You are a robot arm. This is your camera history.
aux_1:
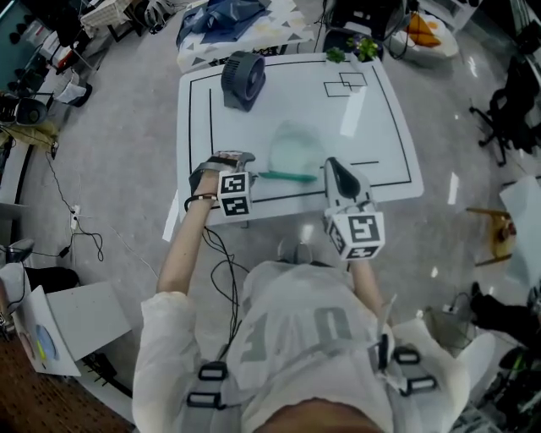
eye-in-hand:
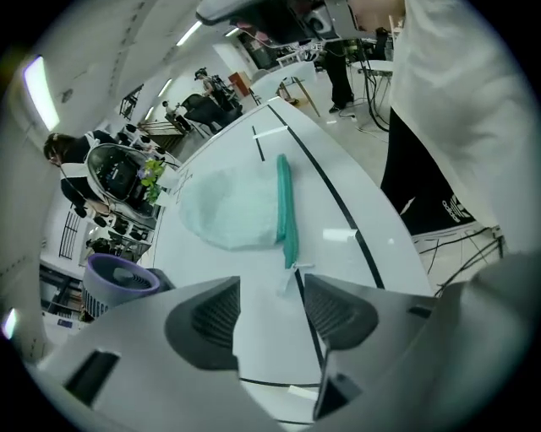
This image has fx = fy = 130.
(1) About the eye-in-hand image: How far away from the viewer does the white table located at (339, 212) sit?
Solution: 5.4 in
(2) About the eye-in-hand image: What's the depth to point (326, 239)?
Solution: 5.3 in
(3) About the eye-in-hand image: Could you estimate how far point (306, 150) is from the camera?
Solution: 7.6 in
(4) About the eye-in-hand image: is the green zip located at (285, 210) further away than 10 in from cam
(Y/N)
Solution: N
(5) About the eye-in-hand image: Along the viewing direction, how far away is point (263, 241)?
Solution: 6.6 in
